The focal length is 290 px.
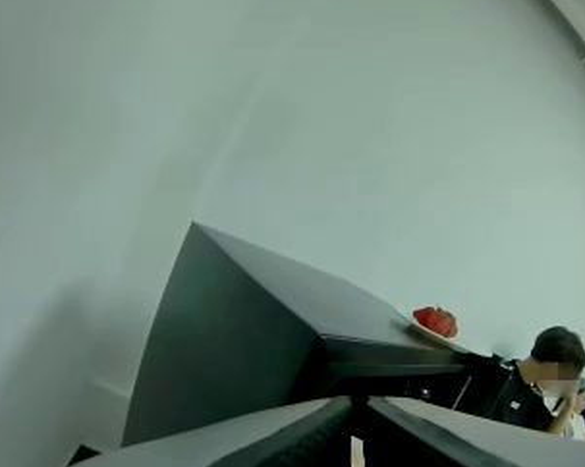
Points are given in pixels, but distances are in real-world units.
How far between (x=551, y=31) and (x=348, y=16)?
1148mm

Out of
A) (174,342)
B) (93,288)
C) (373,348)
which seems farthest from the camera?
(93,288)

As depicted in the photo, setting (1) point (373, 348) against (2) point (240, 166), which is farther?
(2) point (240, 166)

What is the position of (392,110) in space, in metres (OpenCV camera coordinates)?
(0.328, -0.427, 0.921)

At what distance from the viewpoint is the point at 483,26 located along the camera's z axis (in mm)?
930

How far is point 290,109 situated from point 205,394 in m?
0.821

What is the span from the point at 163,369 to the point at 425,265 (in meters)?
0.914

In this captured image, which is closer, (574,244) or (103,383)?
(103,383)

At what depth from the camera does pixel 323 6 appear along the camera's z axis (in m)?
0.855

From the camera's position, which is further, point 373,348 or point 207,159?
point 207,159

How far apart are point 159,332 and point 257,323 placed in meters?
0.271

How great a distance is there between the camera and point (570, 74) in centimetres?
100.1

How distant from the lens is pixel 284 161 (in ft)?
2.922

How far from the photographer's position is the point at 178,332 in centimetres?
35.8

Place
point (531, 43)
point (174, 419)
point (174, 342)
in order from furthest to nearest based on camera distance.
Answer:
point (531, 43), point (174, 342), point (174, 419)

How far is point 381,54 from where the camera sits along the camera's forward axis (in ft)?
2.944

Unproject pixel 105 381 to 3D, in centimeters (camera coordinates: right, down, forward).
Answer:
(-63.8, 46.6, 85.3)

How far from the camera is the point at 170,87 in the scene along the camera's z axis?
818 mm

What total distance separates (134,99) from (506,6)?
5.126 ft

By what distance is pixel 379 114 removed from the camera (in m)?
0.916

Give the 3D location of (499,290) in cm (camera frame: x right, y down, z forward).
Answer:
(89.5, 24.5, 105.2)

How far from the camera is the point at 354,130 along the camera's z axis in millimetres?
911

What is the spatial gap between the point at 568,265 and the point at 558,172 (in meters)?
0.510
